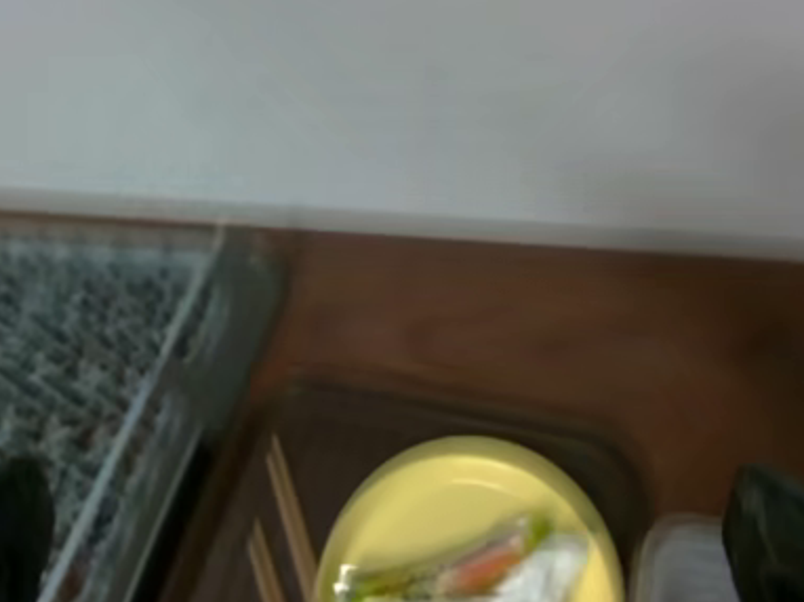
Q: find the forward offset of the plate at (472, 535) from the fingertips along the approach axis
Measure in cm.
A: Around 26.6 cm
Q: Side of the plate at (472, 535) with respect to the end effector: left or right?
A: Right
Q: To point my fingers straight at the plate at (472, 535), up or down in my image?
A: Down
